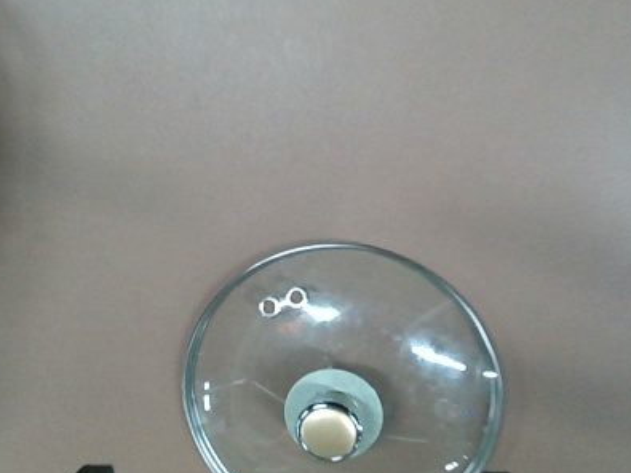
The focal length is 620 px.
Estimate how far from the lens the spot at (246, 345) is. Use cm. 46.8
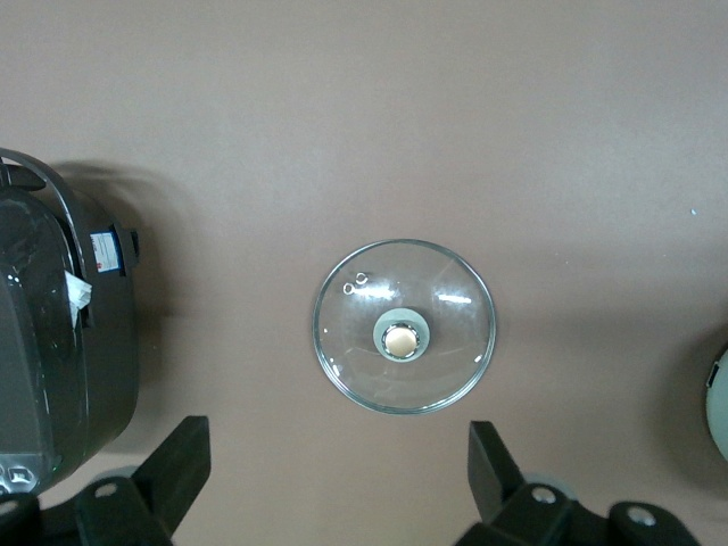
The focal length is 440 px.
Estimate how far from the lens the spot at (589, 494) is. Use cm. 59.9
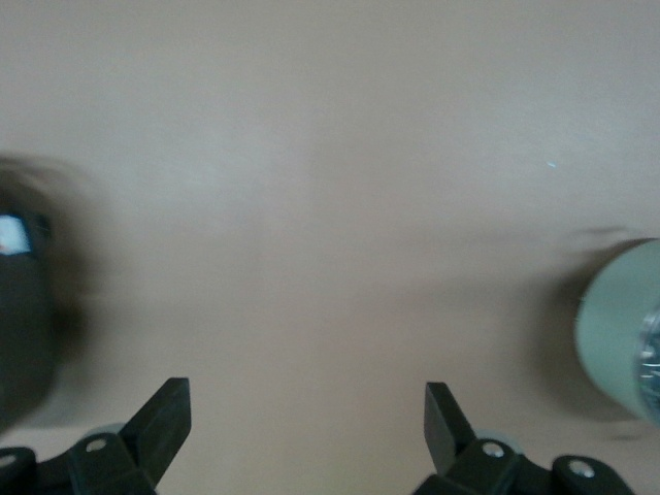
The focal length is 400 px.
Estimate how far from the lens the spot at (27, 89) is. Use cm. 55.0
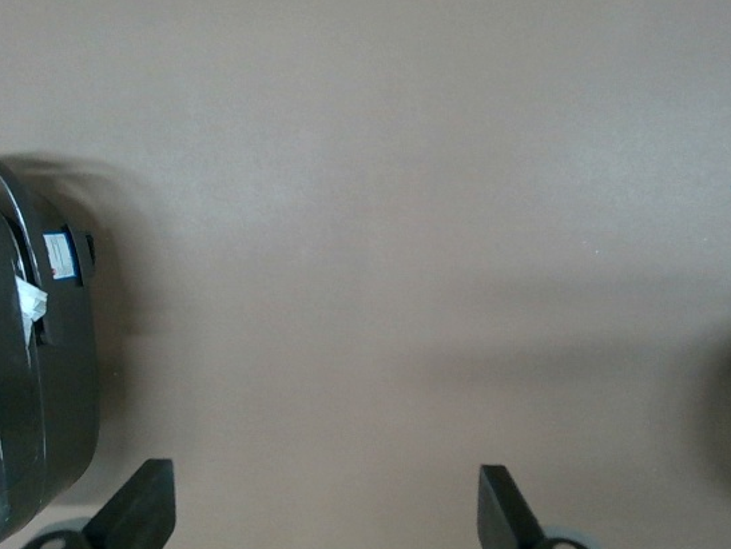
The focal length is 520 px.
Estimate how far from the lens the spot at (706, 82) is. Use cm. 55.9
